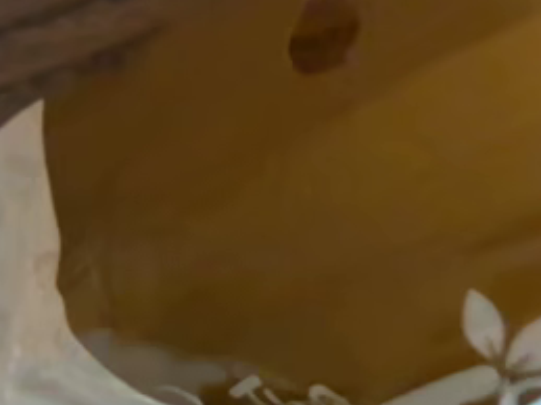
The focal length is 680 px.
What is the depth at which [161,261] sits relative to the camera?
0.079 meters

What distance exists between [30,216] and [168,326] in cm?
2.2

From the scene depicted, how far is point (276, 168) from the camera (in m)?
0.072

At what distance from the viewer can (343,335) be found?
0.070 meters

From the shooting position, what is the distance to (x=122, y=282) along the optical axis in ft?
0.268

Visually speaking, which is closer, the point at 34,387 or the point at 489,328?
the point at 489,328

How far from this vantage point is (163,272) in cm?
7.9

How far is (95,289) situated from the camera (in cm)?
8.4

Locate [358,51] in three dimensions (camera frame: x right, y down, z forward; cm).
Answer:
(0.9, -1.6, 7.1)

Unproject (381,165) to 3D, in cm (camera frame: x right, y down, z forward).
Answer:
(1.1, -0.4, 6.8)

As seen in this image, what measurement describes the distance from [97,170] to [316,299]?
30 mm

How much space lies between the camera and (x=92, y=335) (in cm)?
8.5

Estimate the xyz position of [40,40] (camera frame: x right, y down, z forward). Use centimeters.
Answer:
(-2.5, -1.8, 8.3)

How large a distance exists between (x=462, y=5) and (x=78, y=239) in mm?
51

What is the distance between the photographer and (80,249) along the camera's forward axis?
0.084 metres

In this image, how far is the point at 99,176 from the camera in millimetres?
83

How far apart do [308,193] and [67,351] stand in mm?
38

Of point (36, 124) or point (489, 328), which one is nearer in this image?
point (489, 328)

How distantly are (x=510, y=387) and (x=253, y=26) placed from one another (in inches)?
1.86

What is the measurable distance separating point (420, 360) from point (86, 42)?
0.170 ft

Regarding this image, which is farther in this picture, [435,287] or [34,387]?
[34,387]
